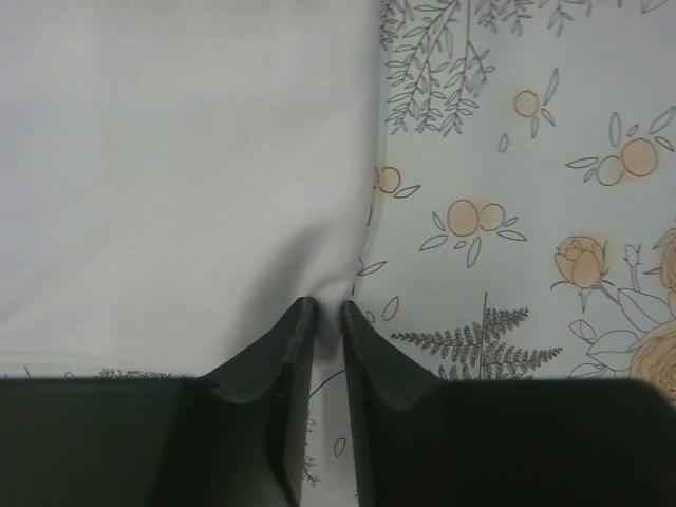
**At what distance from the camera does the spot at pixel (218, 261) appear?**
Maybe 15.3 cm.

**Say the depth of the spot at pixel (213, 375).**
Somewhere near 8.0 cm.

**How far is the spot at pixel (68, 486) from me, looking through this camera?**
The camera is 2.8 cm from the spot at pixel (68, 486).

